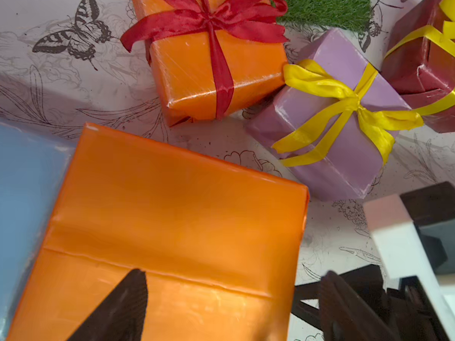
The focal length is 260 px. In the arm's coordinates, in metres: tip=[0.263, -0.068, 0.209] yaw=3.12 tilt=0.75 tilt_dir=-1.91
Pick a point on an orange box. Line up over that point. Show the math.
Orange box: pixel (161, 209)
Where the gripper would land: (198, 248)
Gap right in the picture ≈ -0.027 m
Gap up in the picture ≈ 0.024 m
Picture right, in the arm's axes = (cos(yaw), sin(yaw)) = (cos(3.12), sin(3.12)) = (-1.000, 0.022)
Picture up, in the arm's axes = (-sin(yaw), cos(yaw)) = (-0.022, -1.000)
Move = gap right · picture right + gap up · picture up = -0.027 · (-1.000, 0.022) + 0.024 · (-0.022, -1.000) = (0.026, -0.025) m
Goal = tip + move = (0.263, -0.068) + (0.026, -0.025) = (0.289, -0.093) m
Length of the move = √(0.026² + (-0.025)²) = 0.036 m
Lined up before moving (within 0.02 m)? 0.036 ≥ 0.02, so no
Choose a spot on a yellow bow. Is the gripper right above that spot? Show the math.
Yellow bow: pixel (306, 76)
Where the gripper would land: (198, 248)
Gap right in the picture ≈ 0.105 m
Gap up in the picture ≈ 0.144 m
Picture right, in the arm's axes = (cos(yaw), sin(yaw)) = (cos(3.12), sin(3.12)) = (-1.000, 0.022)
Picture up, in the arm's axes = (-sin(yaw), cos(yaw)) = (-0.022, -1.000)
Move = gap right · picture right + gap up · picture up = 0.105 · (-1.000, 0.022) + 0.144 · (-0.022, -1.000) = (-0.108, -0.142) m
Goal = tip + move = (0.263, -0.068) + (-0.108, -0.142) = (0.155, -0.210) m
Length of the move = √((-0.108)² + (-0.142)²) = 0.178 m
Lined up (within 0.02 m)? 0.178 ≥ 0.02, so no
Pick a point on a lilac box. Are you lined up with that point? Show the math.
Lilac box: pixel (340, 178)
Where the gripper would land: (198, 248)
Gap right in the picture ≈ 0.145 m
Gap up in the picture ≈ 0.052 m
Picture right, in the arm's axes = (cos(yaw), sin(yaw)) = (cos(3.12), sin(3.12)) = (-1.000, 0.022)
Picture up, in the arm's axes = (-sin(yaw), cos(yaw)) = (-0.022, -1.000)
Move = gap right · picture right + gap up · picture up = 0.145 · (-1.000, 0.022) + 0.052 · (-0.022, -1.000) = (-0.146, -0.049) m
Goal = tip + move = (0.263, -0.068) + (-0.146, -0.049) = (0.117, -0.117) m
Length of the move = √((-0.146)² + (-0.049)²) = 0.154 m
Lined up (within 0.02 m)? 0.154 ≥ 0.02, so no
